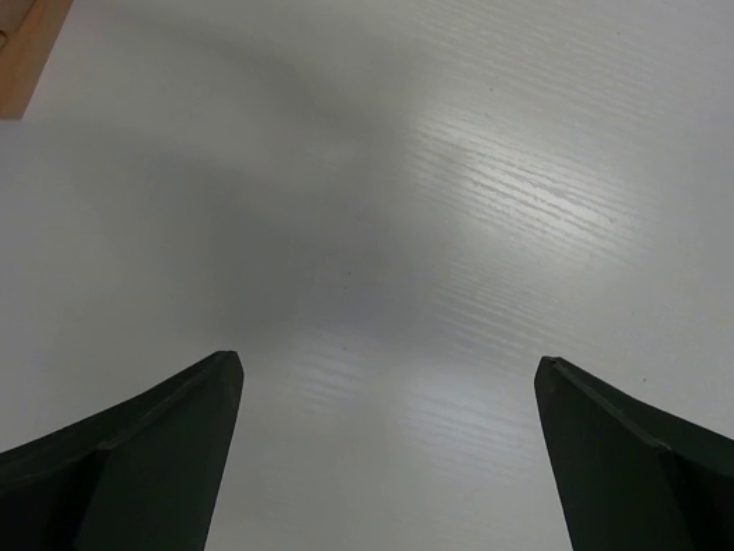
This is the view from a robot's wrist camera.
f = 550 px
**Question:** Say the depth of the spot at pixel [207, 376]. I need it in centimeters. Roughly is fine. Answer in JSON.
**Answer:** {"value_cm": 13}

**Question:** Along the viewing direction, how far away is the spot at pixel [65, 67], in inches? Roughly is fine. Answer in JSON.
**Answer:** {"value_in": 9}

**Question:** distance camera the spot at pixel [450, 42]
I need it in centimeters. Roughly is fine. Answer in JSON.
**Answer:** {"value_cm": 22}

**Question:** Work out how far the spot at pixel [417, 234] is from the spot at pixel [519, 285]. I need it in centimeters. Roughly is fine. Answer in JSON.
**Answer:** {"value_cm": 5}

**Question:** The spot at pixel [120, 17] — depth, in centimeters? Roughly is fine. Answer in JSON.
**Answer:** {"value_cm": 22}

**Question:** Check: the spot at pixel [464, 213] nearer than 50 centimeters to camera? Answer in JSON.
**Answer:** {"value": true}

